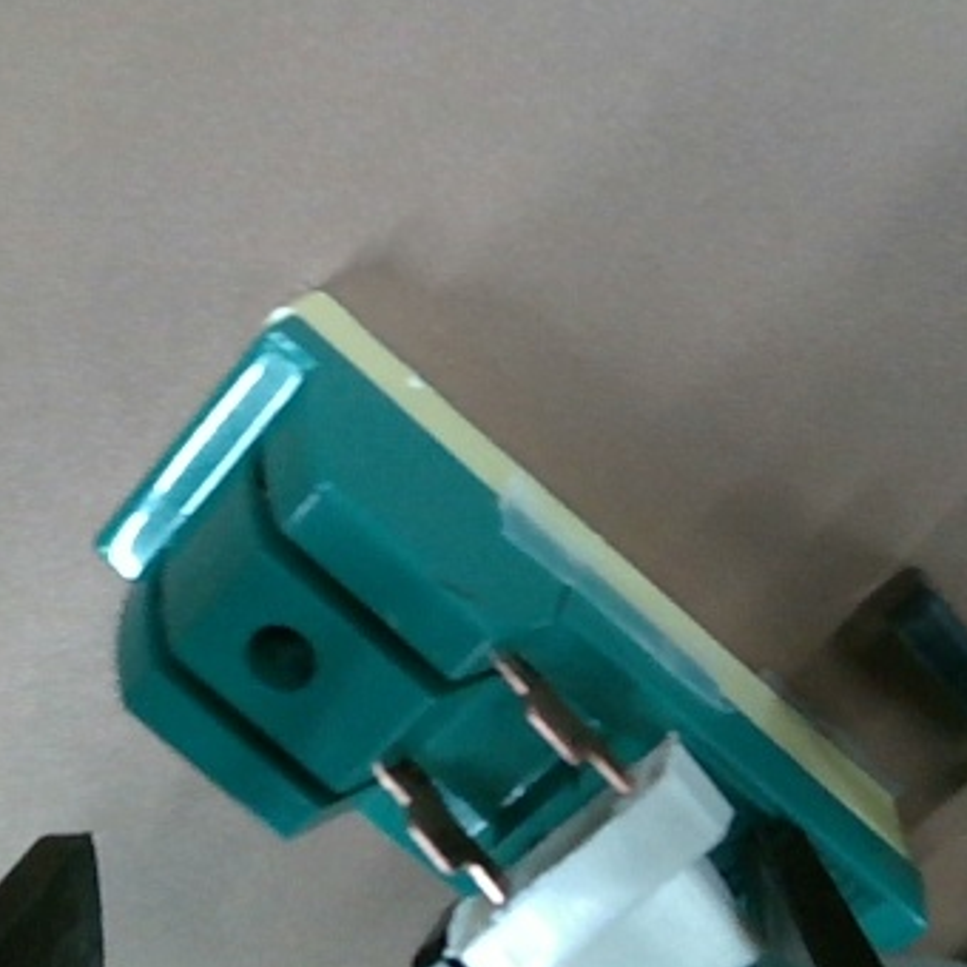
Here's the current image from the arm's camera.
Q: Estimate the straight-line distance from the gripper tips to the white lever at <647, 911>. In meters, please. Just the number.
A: 0.042
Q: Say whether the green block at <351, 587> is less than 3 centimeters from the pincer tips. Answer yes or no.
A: no
